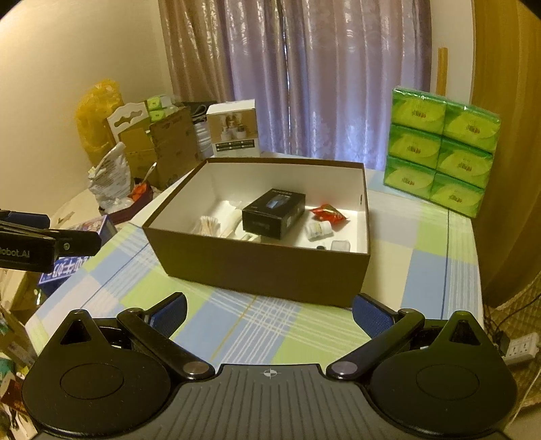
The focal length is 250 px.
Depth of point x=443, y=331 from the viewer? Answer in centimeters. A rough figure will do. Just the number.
6

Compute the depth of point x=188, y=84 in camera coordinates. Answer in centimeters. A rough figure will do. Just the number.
170

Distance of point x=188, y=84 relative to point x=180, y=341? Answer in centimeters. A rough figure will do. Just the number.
200

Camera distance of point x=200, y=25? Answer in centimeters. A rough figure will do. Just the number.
127

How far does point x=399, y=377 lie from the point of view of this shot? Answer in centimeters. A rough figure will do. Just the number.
5

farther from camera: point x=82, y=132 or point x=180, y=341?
point x=82, y=132

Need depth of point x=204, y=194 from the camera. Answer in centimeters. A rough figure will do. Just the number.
55

